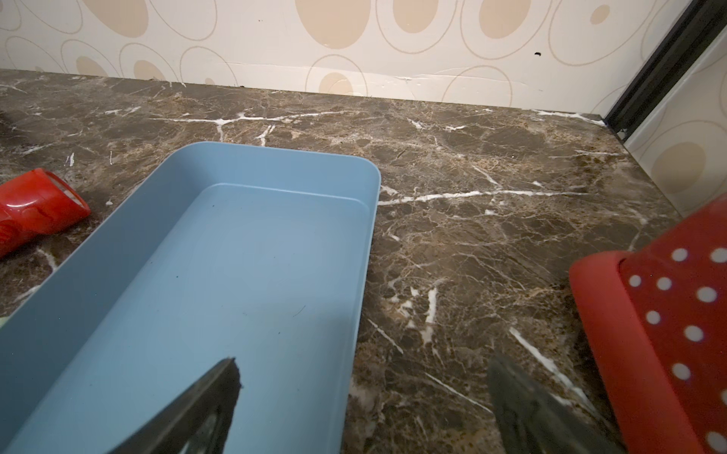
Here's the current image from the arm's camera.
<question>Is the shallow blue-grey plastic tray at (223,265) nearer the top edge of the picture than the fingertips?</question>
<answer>Yes.</answer>
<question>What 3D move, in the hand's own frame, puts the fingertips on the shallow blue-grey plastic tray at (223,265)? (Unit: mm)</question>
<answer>Move the gripper 111 mm left, 28 mm down and 103 mm forward.</answer>
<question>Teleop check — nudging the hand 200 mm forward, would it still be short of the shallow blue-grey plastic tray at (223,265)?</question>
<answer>No</answer>
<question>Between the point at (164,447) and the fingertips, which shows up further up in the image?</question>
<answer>The fingertips are further up in the image.</answer>
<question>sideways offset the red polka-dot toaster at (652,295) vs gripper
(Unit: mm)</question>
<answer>151 mm right, roughly.</answer>
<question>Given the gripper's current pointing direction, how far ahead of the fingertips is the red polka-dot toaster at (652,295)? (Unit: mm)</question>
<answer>Around 42 mm to go.</answer>
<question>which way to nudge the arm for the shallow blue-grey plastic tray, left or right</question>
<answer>Left.</answer>
